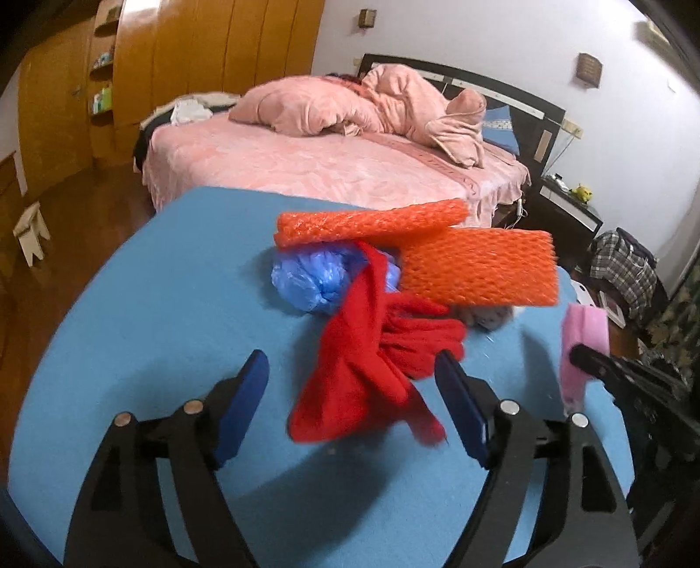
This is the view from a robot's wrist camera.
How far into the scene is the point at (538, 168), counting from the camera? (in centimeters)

148.2 centimeters from the camera.

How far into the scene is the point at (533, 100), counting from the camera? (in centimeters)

127.2 centimeters from the camera.

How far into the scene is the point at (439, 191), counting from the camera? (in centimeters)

62.8 centimeters from the camera.

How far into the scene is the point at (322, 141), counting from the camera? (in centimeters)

73.2 centimeters from the camera.

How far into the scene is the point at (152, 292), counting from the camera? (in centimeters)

18.2 centimeters from the camera.

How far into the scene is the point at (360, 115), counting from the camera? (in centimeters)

83.2 centimeters from the camera.

